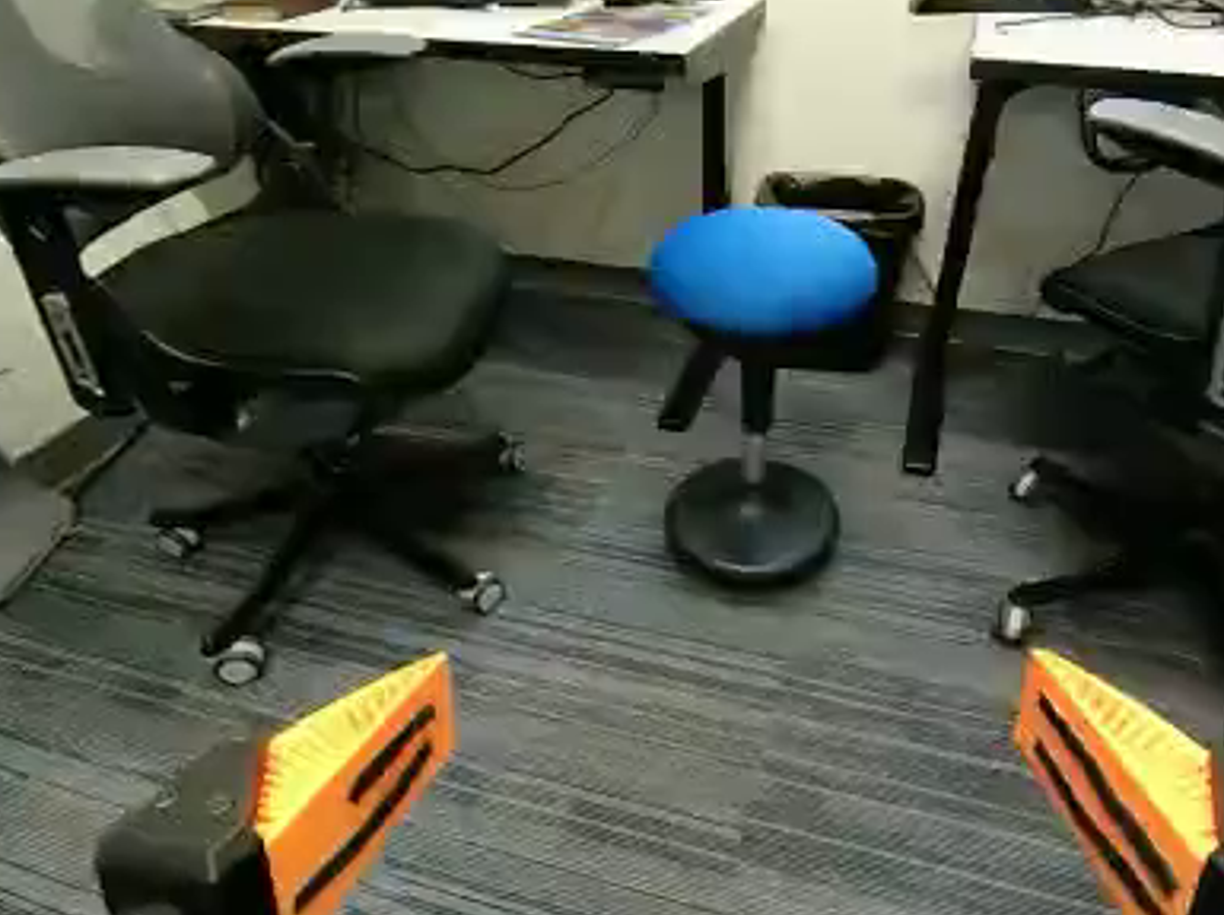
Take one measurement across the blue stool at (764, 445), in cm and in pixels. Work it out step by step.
Physical size ≈ 60.5 cm
Edge pixels: (764, 208), (764, 586)
Size in the image = 586 - 208 = 378 px
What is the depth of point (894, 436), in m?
1.717
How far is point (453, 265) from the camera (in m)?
1.130
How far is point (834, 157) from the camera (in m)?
1.803
